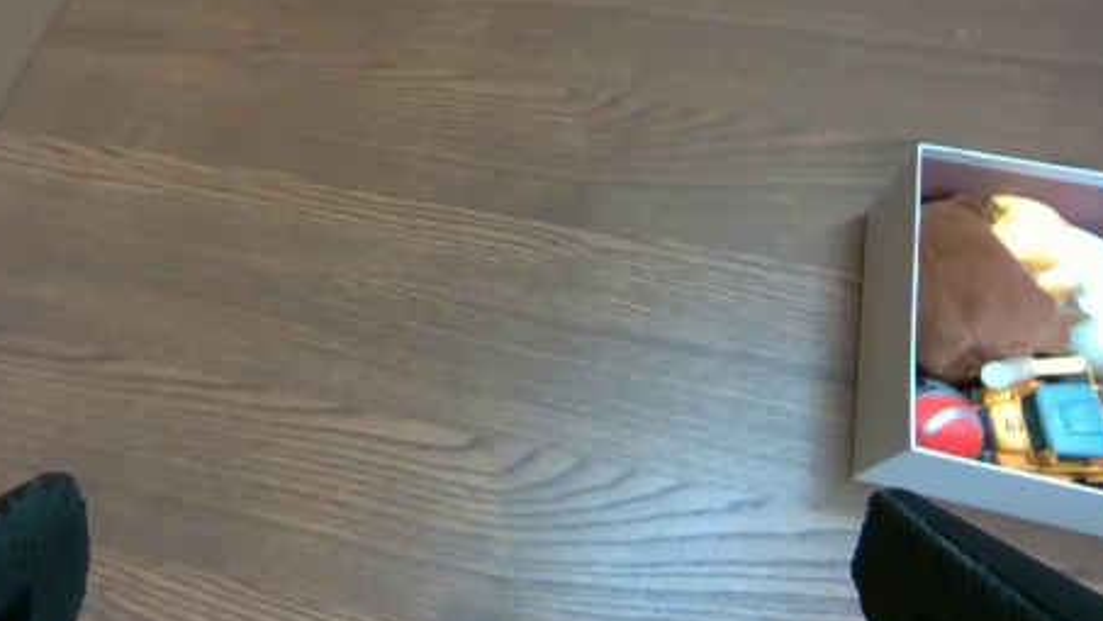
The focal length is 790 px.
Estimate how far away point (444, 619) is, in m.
0.468
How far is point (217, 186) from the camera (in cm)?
61.2
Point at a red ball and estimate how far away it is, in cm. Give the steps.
Pixel: (948, 424)
Opposite edges: (949, 388), (949, 454)
Apparent size = 454 - 388 = 66 px
Real size ≈ 3.7 cm
Distance from the camera = focal length × real size / apparent size = 790 × 3.7 / 66 = 44.3 cm
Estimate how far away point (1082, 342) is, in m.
0.458
